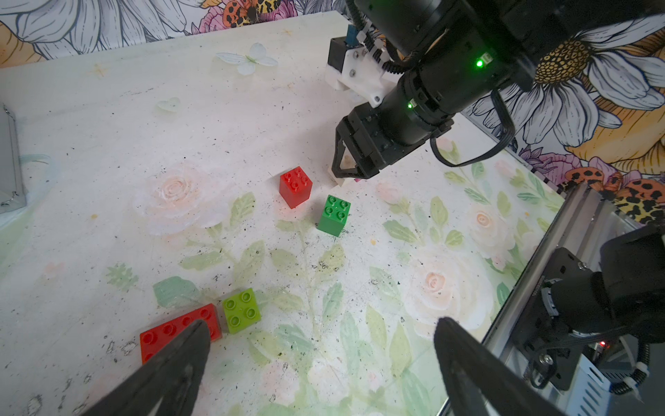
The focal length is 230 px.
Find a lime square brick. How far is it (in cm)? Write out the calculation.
Location: (241, 309)
Edges: (234, 295), (247, 326)
Size in the image = √((247 − 234)² + (326 − 295)²) = 34 px
Real size ≈ 3.2 cm
Depth = focal length × real size ÷ size in the image = 230 × 3.2 ÷ 34 = 21.6 cm
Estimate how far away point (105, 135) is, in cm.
32.8
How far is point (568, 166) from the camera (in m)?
0.49
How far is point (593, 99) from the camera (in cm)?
42.5
